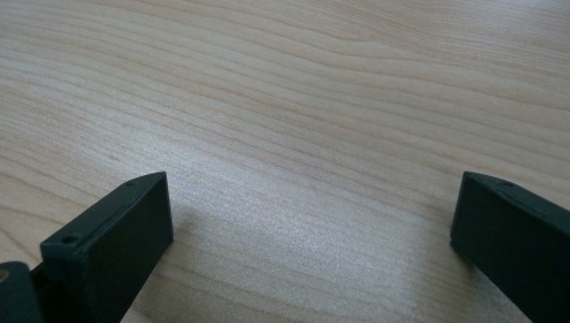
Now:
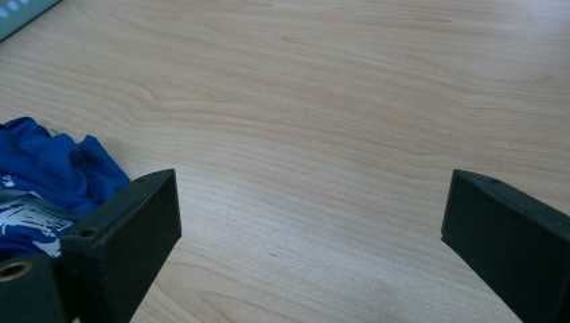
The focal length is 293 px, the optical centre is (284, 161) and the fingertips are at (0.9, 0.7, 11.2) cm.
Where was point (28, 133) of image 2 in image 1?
out of view
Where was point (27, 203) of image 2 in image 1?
out of view
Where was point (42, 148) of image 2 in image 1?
out of view
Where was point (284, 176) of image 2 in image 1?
[154, 59]
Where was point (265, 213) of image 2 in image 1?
[115, 103]
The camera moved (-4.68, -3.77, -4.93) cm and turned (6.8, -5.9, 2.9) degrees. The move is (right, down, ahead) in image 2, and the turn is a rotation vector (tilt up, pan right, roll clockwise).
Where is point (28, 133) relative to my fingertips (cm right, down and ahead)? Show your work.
Same point in image 1: out of view, so can't triangulate
Estimated depth ≈ 22.1 cm
Right of the camera ≈ -19.5 cm
Down from the camera ≈ -2.1 cm
From the fingertips = (right, down, depth) - fingertips = (-19.5, -2.1, 22.1) - (0.9, 0.7, 11.2) = (-20.4, -2.8, 10.9) cm
Is that point where the fingertips would close? no
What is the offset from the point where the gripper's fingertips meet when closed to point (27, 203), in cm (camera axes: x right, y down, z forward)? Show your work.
Same point in image 1: out of view, so can't triangulate
Estimated depth ≈ 15.2 cm
Right of the camera ≈ -13.5 cm
Down from the camera ≈ 2.2 cm
From the fingertips = (right, down, depth) - fingertips = (-13.5, 2.2, 15.2) - (0.9, 0.7, 11.2) = (-14.4, 1.5, 4.0) cm
Is that point where the fingertips would close? no
